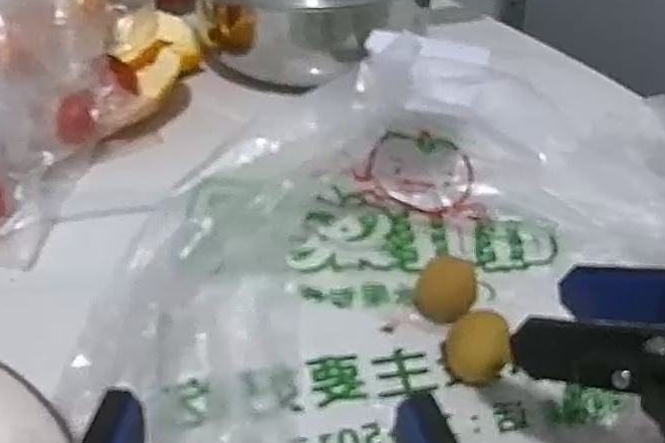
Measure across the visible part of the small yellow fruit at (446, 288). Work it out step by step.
Real span ≈ 2.6 cm
Endpoints: (434, 320), (459, 257)
Span in the image = √((459 − 434)² + (320 − 257)²) = 68 px
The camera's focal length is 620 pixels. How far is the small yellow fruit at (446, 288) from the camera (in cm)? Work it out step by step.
Distance = focal length × real span ÷ span in the image = 620 × 2.6 ÷ 68 = 23.7 cm
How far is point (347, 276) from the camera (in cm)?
25.8
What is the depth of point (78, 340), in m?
0.23
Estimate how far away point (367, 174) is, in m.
0.26
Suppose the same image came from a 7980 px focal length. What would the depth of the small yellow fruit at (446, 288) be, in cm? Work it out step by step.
Distance = focal length × real span ÷ span in the image = 7980 × 2.6 ÷ 68 = 305.1 cm
